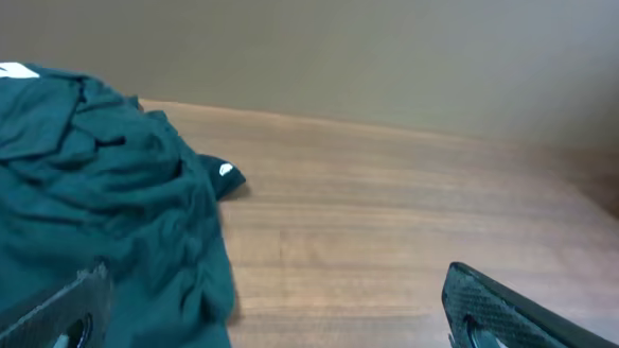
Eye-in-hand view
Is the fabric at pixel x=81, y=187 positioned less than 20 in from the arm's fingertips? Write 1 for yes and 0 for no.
1

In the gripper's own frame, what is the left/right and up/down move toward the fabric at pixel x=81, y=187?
6.9 in left; 3.3 in down

